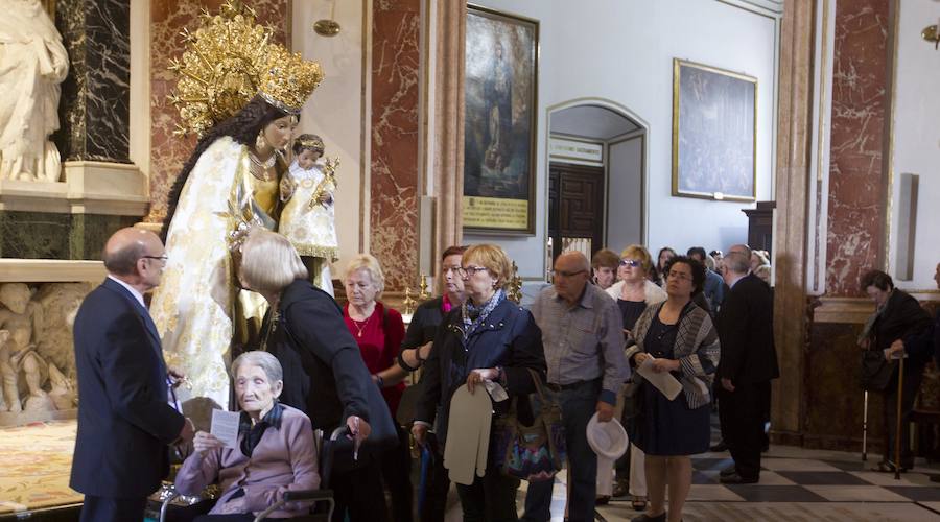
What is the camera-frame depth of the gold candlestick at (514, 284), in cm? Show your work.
Opposite edges: (515, 261), (515, 301)
True size across the view ~ 28.7 cm
Apparent size = 301 - 261 = 40 px
Focal length ~ 880 px
Distance from the camera = focal length * true size / apparent size = 880 * 28.7 / 40 = 631.4 cm
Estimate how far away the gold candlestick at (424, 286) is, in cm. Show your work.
Opposite edges: (425, 275), (423, 301)
True size across the view ~ 20.8 cm
Apparent size = sqrt((425 - 423)**2 + (301 - 275)**2) = 26 px
Distance from the camera = focal length * true size / apparent size = 880 * 20.8 / 26 = 704.0 cm
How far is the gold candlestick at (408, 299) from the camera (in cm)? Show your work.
Opposite edges: (409, 287), (404, 314)
True size across the view ~ 22.2 cm
Apparent size = sqrt((409 - 404)**2 + (314 - 287)**2) = 27 px
Distance from the camera = focal length * true size / apparent size = 880 * 22.2 / 27 = 723.6 cm
